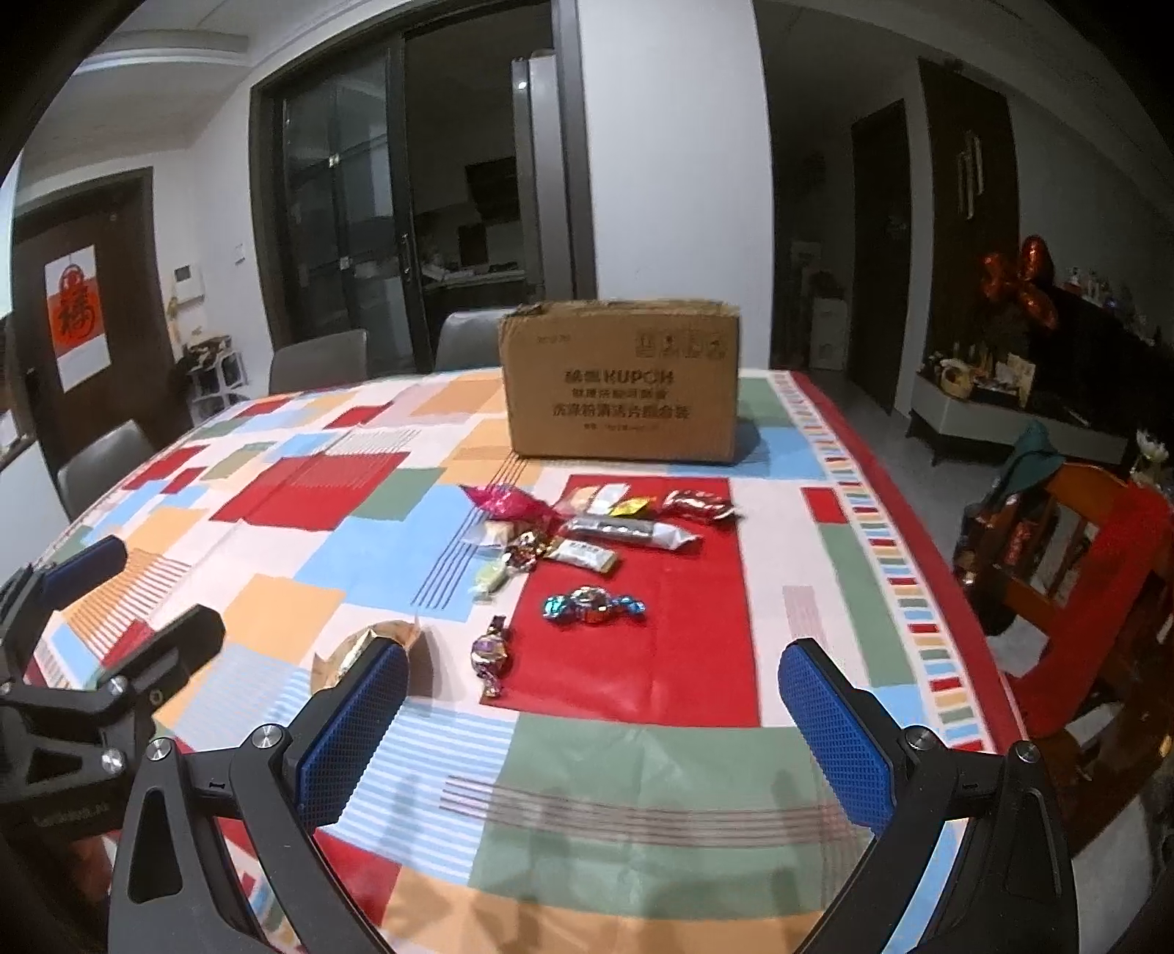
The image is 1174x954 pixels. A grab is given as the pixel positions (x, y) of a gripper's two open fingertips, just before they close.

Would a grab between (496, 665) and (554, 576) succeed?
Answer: No

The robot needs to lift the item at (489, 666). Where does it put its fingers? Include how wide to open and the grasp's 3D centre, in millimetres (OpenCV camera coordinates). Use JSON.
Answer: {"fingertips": [[461, 657], [525, 659]], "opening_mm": 41, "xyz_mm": [-60, 92, 257]}

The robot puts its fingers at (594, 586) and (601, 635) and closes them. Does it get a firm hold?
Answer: Yes

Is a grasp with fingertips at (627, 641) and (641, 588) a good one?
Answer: Yes

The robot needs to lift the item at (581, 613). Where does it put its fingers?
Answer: [[561, 639], [615, 589]]

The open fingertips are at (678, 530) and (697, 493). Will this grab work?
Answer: Yes

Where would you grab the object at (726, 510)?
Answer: [[652, 500], [743, 524]]

